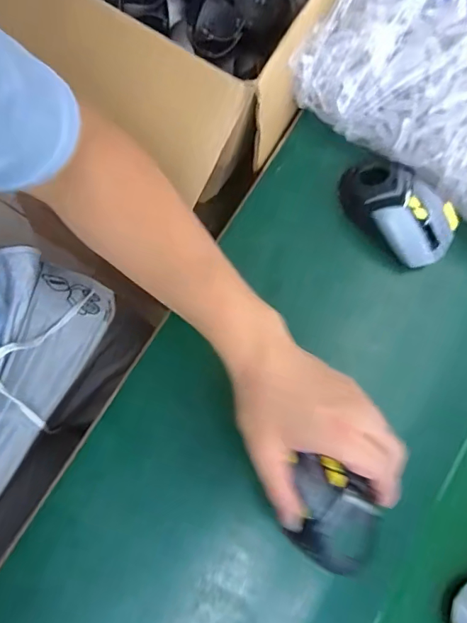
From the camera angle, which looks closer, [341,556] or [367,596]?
[341,556]

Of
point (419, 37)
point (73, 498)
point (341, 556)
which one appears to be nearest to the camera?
point (341, 556)

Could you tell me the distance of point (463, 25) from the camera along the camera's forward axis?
454 millimetres

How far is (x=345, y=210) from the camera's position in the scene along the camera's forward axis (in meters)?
0.478

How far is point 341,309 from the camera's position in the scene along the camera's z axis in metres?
0.455

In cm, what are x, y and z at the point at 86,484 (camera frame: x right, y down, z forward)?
(-13.1, 15.5, 36.6)

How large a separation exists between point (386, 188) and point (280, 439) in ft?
0.882

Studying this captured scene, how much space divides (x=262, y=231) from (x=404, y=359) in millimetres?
184

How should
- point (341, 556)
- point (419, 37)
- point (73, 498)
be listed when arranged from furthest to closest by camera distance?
point (419, 37)
point (73, 498)
point (341, 556)

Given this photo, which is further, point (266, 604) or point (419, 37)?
point (419, 37)

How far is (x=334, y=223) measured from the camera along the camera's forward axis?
1.557ft

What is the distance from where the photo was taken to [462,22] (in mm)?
455

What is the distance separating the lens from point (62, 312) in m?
0.519

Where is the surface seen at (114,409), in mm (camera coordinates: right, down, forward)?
(-108, 90, 380)

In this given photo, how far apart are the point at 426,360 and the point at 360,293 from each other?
0.089 meters

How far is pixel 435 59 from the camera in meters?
0.454

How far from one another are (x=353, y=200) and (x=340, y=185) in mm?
24

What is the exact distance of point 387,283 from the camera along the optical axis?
474mm

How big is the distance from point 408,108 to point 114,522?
46.3cm

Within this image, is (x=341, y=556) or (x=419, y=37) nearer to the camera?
(x=341, y=556)

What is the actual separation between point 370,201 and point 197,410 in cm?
25.7

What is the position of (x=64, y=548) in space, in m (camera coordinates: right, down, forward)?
(-0.145, 0.204, 0.345)

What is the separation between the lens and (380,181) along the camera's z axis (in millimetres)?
463
